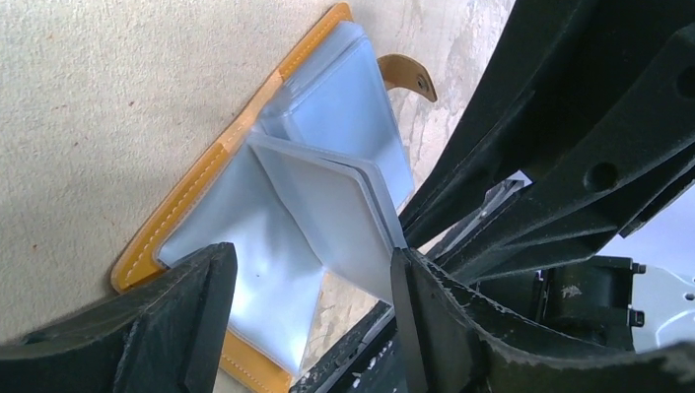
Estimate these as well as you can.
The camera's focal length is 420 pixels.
camera-nearest of the spot at pixel (264,56) and the spot at pixel (446,69)	spot at pixel (264,56)
straight-line distance the spot at pixel (394,240) to the spot at pixel (264,56) (centimeters)	8.8
nearer the camera, the spot at pixel (660,90) or the spot at pixel (566,135)	spot at pixel (660,90)
the spot at pixel (324,382) z distance from camera (centimeters)	24.2
the spot at pixel (566,135)–the spot at pixel (660,90) distance (centimeters)	5.3
the spot at pixel (326,164) depth value (centimeters)	13.4
the spot at pixel (394,240) camera distance (centimeters)	14.6
distance from the spot at pixel (446,69) to the spot at pixel (324,382) (centimeters)	25.2
